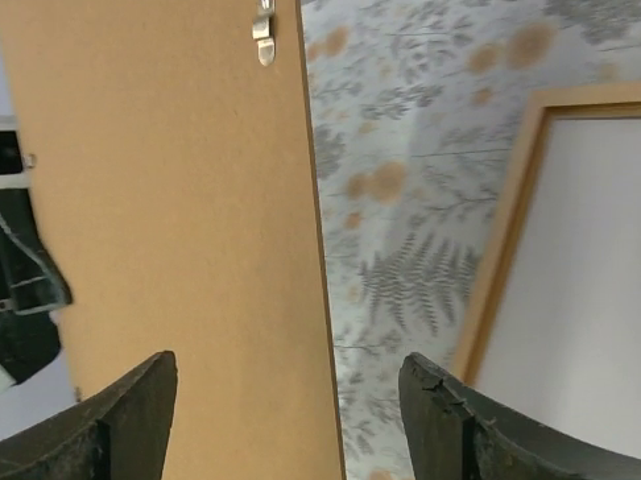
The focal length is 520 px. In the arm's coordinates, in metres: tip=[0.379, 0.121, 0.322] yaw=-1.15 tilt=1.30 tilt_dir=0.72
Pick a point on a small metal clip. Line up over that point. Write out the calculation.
Small metal clip: at (261, 28)
Where the gripper would land: (612, 412)
Offset right in the image ≈ 0.007 m (as if seen from straight overhead; perspective puts the point's pixel left of the landing spot)
Offset up in the image ≈ 0.104 m
Image right, in the arm's axes = (cos(yaw), sin(yaw)) = (cos(-1.15), sin(-1.15)) = (0.408, -0.913)
Image up, in the arm's axes = (-sin(yaw), cos(yaw)) = (0.913, 0.408)
Move = offset right · image right + offset up · image up = 0.007 · (0.408, -0.913) + 0.104 · (0.913, 0.408) = (0.098, 0.036) m
New position = tip + move = (0.379, 0.121) + (0.098, 0.036) = (0.477, 0.157) m
Distance to move = √(0.098² + 0.036²) = 0.104 m
Lined up to begin with (within 0.02 m)? 0.104 ≥ 0.02, so no
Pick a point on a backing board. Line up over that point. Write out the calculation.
Backing board: at (177, 212)
Where the gripper would land: (612, 412)
Offset right in the image ≈ -0.079 m
Offset up in the image ≈ 0.079 m
Image right, in the arm's axes = (cos(yaw), sin(yaw)) = (cos(-1.15), sin(-1.15)) = (0.408, -0.913)
Image up, in the arm's axes = (-sin(yaw), cos(yaw)) = (0.913, 0.408)
Move = offset right · image right + offset up · image up = -0.079 · (0.408, -0.913) + 0.079 · (0.913, 0.408) = (0.040, 0.104) m
New position = tip + move = (0.379, 0.121) + (0.040, 0.104) = (0.419, 0.225) m
Distance to move = √(0.040² + 0.104²) = 0.111 m
Lined up to begin with (within 0.02 m)? 0.111 ≥ 0.02, so no
